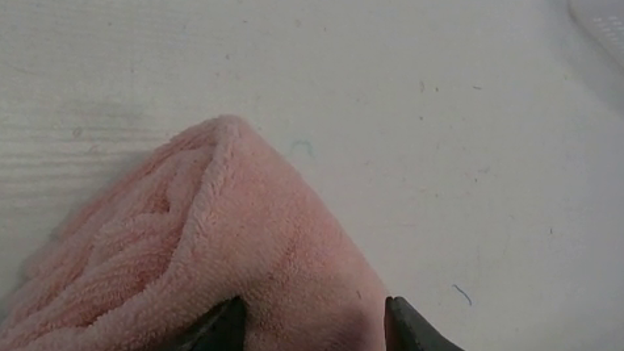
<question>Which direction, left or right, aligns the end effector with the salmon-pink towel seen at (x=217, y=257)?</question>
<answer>Going by the photo, left.</answer>
